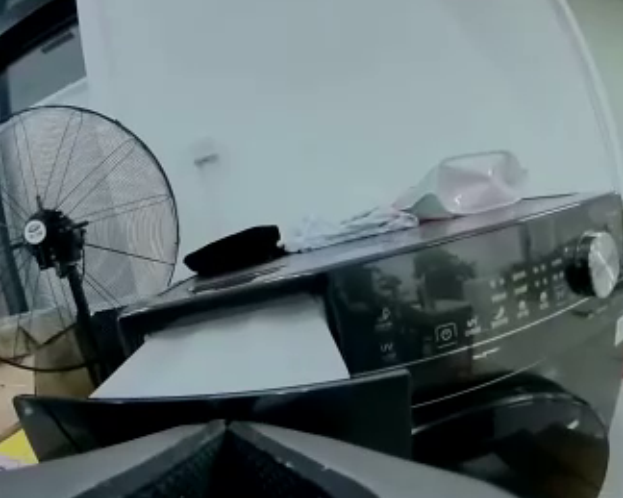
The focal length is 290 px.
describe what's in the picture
A tilted view of a dark washing machine with its detergent drawer area at the front, a black item, a crumpled white cloth and a pale translucent plastic item on top, a black fan on the left, and the gripper at the bottom edge.
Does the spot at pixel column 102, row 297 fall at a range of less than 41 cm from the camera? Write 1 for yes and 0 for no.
0
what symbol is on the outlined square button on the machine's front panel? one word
power
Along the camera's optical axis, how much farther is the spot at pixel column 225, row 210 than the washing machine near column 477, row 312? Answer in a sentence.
The spot at pixel column 225, row 210 sits 73.8 cm further back.
